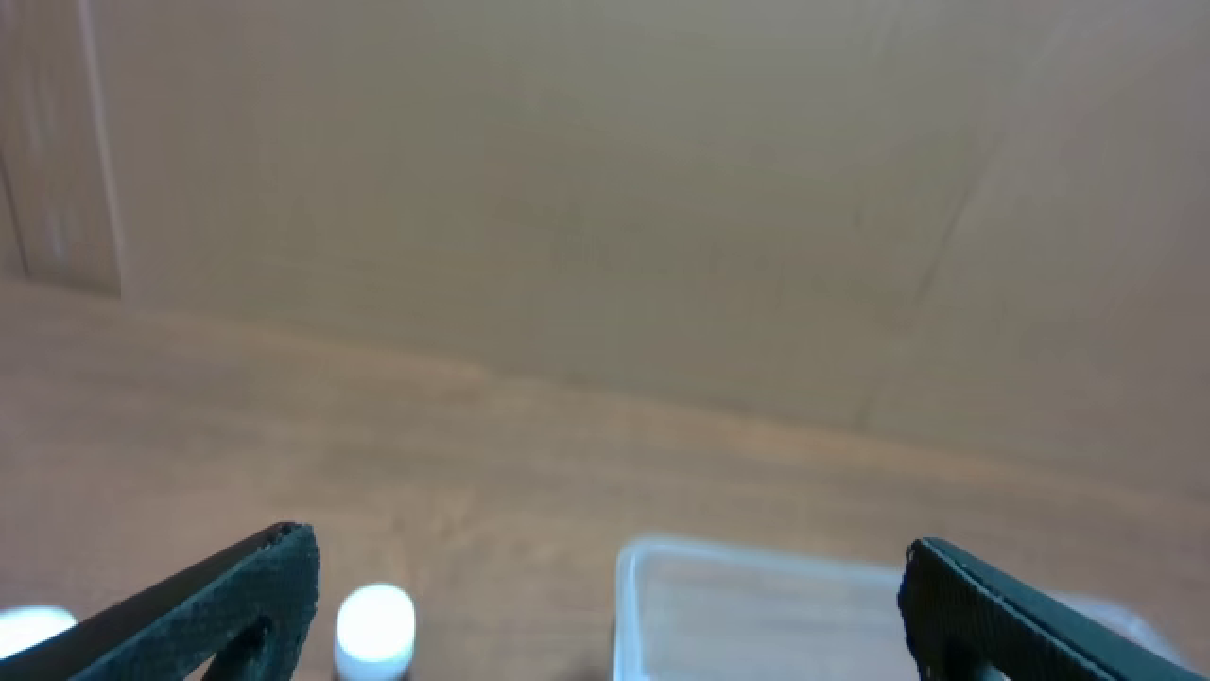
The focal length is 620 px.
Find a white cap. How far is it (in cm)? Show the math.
Location: (375, 617)
Opposite edges: (337, 631), (414, 631)
Apparent size = 414 − 337 = 77 px
True size ≈ 2.9 cm
Distance = focal length × true size ÷ apparent size = 620 × 2.9 ÷ 77 = 23.4 cm
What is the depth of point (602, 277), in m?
0.625
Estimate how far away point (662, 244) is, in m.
0.612
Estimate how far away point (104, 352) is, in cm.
53.7
